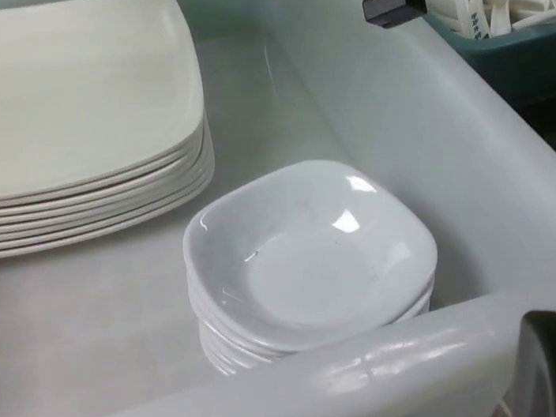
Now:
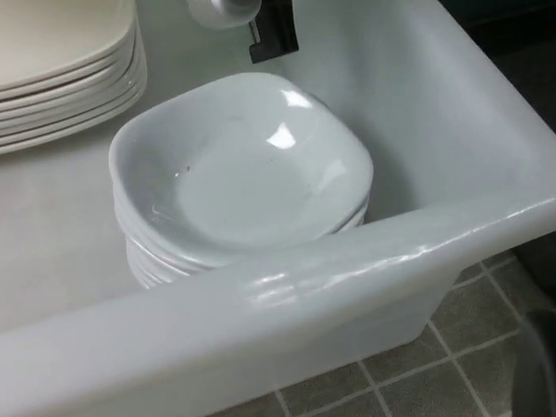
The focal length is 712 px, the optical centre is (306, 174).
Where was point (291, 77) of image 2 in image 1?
[355, 163]
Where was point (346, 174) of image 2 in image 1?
[410, 256]
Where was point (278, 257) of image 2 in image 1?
[350, 343]
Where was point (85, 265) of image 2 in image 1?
[159, 349]
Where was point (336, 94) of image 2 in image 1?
[397, 176]
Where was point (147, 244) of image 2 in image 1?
[220, 329]
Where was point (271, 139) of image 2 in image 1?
[336, 223]
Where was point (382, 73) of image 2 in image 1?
[442, 156]
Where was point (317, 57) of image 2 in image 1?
[376, 140]
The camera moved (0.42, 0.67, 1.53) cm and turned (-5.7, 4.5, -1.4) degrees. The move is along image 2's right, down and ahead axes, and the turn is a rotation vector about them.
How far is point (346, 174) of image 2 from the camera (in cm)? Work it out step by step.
Same point in image 1: (410, 256)
Lens distortion: small
Corrected for the turn = (410, 256) rotated by (5.7, -4.5, 1.4) degrees = (352, 186)
Parallax in y = 186 - 174 = 12 px
Pixels from centre = 186 - 174 = 12 px
Depth = (focal length * move down - pixels from centre * move ahead) / parallax = (712 * 0.67 - 12 * 1.53) / 12 = (477.04 - 18.36) / 12 = 458.68 / 12 = 38.2 cm
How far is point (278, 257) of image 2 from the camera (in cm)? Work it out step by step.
Same point in image 1: (350, 343)
Lens distortion: small
Corrected for the turn = (350, 343) rotated by (5.7, -4.5, 1.4) degrees = (290, 270)
Parallax in y = 270 - 257 = 13 px
Pixels from centre = 270 - 174 = 96 px
Depth = (focal length * move down - pixels from centre * move ahead) / parallax = (712 * 0.67 - 96 * 1.53) / 13 = (477.04 - 146.88) / 13 = 330.16 / 13 = 25.4 cm
